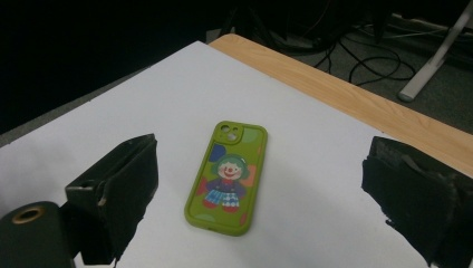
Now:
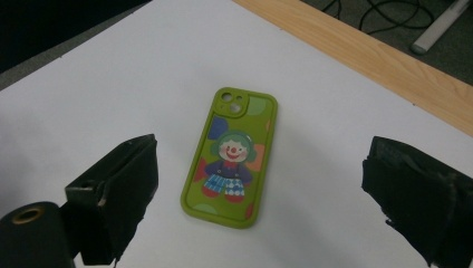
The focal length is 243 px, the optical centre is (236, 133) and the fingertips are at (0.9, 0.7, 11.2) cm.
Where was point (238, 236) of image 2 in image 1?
[233, 242]
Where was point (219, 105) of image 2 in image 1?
[218, 135]
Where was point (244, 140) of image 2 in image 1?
[239, 162]
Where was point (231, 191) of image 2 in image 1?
[228, 203]
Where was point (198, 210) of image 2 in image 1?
[199, 219]
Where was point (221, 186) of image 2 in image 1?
[219, 199]
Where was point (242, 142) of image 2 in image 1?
[238, 163]
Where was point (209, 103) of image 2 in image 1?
[209, 135]
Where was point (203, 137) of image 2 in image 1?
[205, 160]
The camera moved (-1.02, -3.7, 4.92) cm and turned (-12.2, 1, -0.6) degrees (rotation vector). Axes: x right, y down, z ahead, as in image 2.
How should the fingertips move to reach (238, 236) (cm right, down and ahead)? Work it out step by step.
In image 1: (233, 242)
Lens distortion: small
Corrected for the turn = (233, 242) rotated by (12.2, -1, 0.6) degrees = (228, 184)
Disparity in y = 184 − 236 = -52 px
Pixels from centre = 184 − 133 = 51 px
Depth = (focal length × move down − pixels from centre × move ahead) / disparity = (243 × (-3.7) − 51 × 4.92) / (-52) = (-899.1 − 250.92) / (-52) = -1150.02 / (-52) = 22.1 cm
Right of the camera = (x − centre x) × depth / focal length = (238 − 236) × 22.1 / 243 = 0.2 cm
Down from the camera = (y − centre y) × depth / focal length = (236 − 133) × 22.1 / 243 = 9.4 cm
Offset = (right, down, depth) − fingertips = (0.2, 9.4, 22.1) − (0.9, 0.7, 11.2) = (-0.7, 8.7, 10.9) cm
Between the fingers? no
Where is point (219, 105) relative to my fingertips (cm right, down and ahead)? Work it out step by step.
In image 1: (218, 135)
Lens distortion: small
Corrected for the turn = (218, 135) rotated by (12.2, -1, 0.6) degrees = (214, 82)
Disparity in y = 82 − 105 = -23 px
Pixels from centre = 82 − 133 = -51 px
Depth = (focal length × move down − pixels from centre × move ahead) / disparity = (243 × (-3.7) − (-51) × 4.92) / (-23) = (-899.1 − (-250.92)) / (-23) = -648.18 / (-23) = 28.2 cm
Right of the camera = (x − centre x) × depth / focal length = (219 − 236) × 28.2 / 243 = -2.0 cm
Down from the camera = (y − centre y) × depth / focal length = (105 − 133) × 28.2 / 243 = -3.2 cm
Offset = (right, down, depth) − fingertips = (-2.0, -3.2, 28.2) − (0.9, 0.7, 11.2) = (-2.9, -3.9, 17.0) cm
Between the fingers? no
